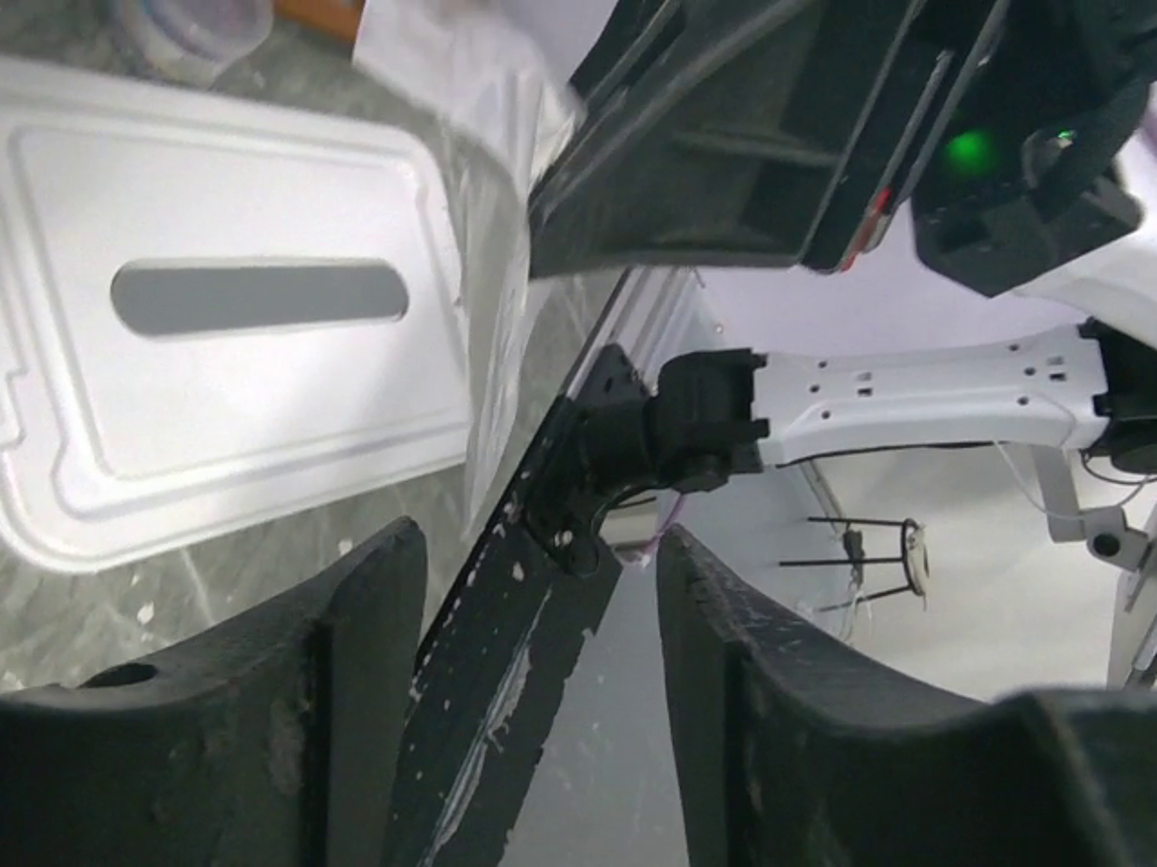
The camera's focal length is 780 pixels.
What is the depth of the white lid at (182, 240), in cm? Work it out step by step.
Actual span ≈ 21.1 cm
Endpoints: (136, 82), (265, 518)
Span in the image = sqrt((265 - 136)^2 + (518 - 82)^2) = 455 px
Depth = focal length * actual span / span in the image = 780 * 21.1 / 455 = 36.2 cm
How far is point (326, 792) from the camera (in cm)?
9.5
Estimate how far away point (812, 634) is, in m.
0.09
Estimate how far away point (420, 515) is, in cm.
46.2
